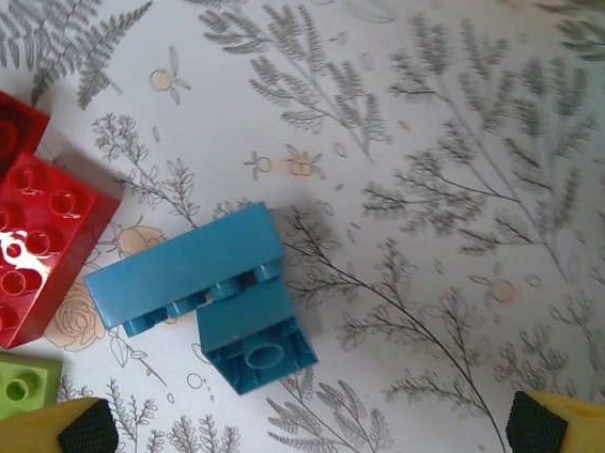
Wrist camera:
Lining the jaws up with the red lego at (45,219) requires a translation of 0.09 m left and 0.02 m up.
Looking down the gripper's axis, the fingertips are behind the red lego at (45,219) by 0.07 m.
The forward distance from the fingertips along the gripper's axis to the small blue brick at (252,337) is 0.05 m.
Seen from the wrist camera, the small blue brick at (252,337) is offset from the fingertips by 0.02 m left.
